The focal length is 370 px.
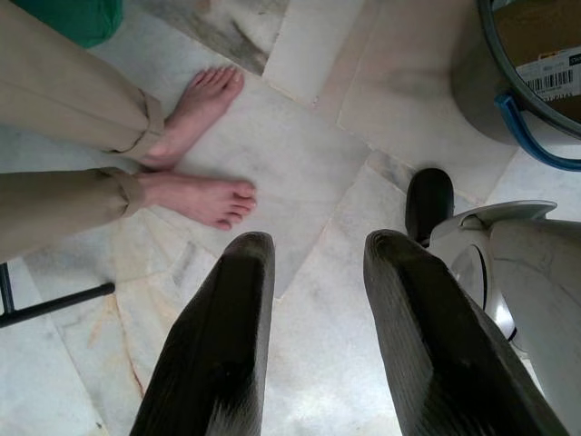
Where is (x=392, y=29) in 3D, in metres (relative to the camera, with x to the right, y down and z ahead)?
(0.156, -0.293, 0.579)

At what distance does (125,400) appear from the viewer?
0.785 meters

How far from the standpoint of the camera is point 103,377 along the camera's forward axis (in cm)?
79.2

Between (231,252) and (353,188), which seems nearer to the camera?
(231,252)

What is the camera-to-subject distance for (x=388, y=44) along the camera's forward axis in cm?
58.3

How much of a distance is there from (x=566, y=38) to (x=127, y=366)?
917 mm

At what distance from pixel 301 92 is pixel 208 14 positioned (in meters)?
0.231

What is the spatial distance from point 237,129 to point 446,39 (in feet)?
1.218

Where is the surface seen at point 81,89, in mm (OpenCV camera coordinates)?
(-226, -132, 385)

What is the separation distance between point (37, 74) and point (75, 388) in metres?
0.750

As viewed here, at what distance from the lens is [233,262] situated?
0.247 ft

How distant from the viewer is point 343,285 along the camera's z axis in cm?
64.8

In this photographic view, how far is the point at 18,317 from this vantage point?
600mm

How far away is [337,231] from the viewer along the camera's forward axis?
64.1 centimetres

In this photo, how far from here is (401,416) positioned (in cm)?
7.6

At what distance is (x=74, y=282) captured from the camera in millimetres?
783

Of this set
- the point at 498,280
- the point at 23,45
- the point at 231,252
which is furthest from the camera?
the point at 23,45

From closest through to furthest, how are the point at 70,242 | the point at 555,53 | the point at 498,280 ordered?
the point at 498,280
the point at 555,53
the point at 70,242

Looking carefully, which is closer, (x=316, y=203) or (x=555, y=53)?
(x=555, y=53)

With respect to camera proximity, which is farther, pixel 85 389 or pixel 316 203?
pixel 85 389

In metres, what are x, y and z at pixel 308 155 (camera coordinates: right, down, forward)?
(0.024, -0.102, 0.637)

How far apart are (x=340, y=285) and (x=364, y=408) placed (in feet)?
0.770

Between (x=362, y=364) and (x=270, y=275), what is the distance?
0.642 m
